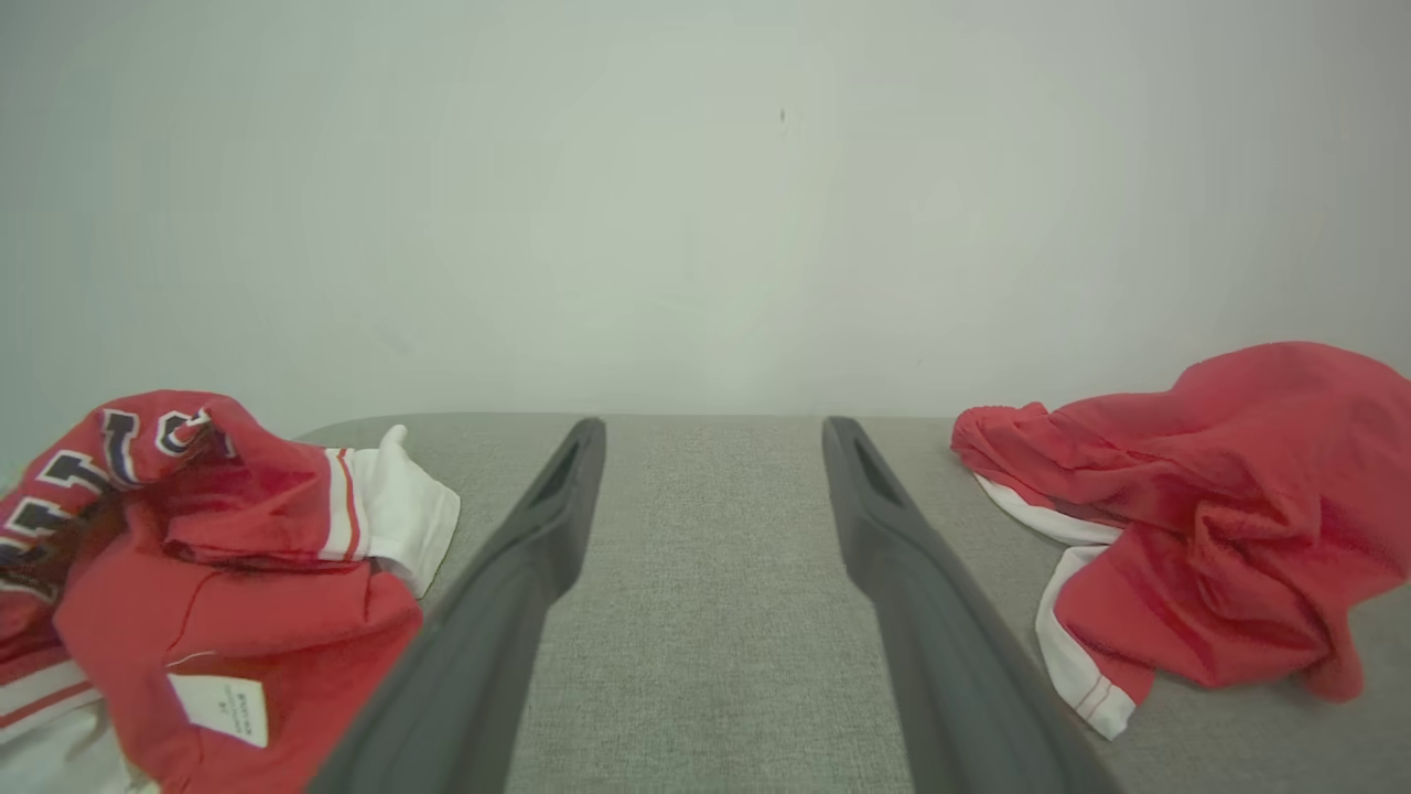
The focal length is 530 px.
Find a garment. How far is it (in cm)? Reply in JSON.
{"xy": [1212, 519], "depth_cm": 22.8}
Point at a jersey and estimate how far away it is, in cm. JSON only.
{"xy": [221, 564], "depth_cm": 21.1}
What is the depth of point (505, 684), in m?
0.07
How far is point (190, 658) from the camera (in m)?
0.18
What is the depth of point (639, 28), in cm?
47.1
